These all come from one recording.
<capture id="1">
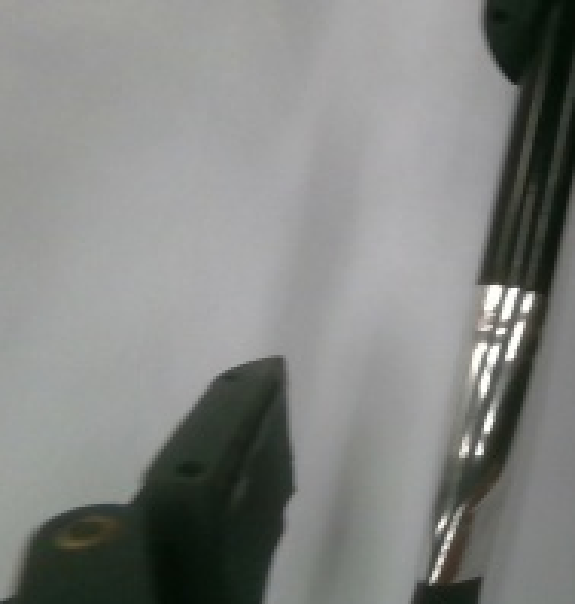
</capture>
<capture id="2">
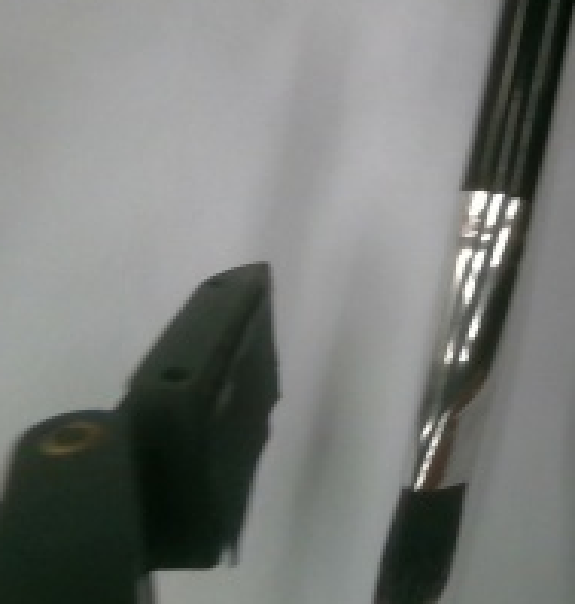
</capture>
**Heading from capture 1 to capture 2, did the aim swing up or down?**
Down.

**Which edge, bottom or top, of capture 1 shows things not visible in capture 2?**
Top.

